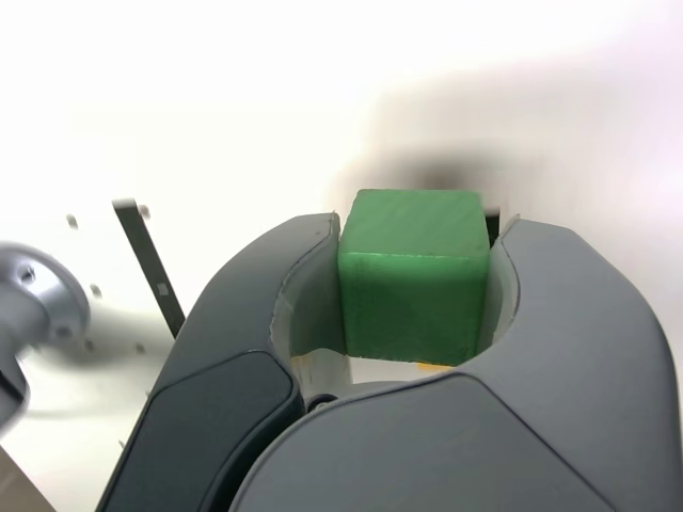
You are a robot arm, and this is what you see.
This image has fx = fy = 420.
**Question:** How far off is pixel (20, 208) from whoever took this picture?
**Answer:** 12.9 inches.

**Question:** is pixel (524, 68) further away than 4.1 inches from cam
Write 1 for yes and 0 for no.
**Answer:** 1

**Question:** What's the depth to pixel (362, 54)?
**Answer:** Looks like 10.0 inches.

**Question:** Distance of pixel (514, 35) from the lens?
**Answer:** It's roughly 9.5 inches from the lens.

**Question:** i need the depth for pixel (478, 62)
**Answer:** The depth is 9.8 inches.

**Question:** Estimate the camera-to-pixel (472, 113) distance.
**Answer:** I'd say 10.4 inches.

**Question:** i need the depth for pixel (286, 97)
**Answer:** 10.6 inches, roughly.

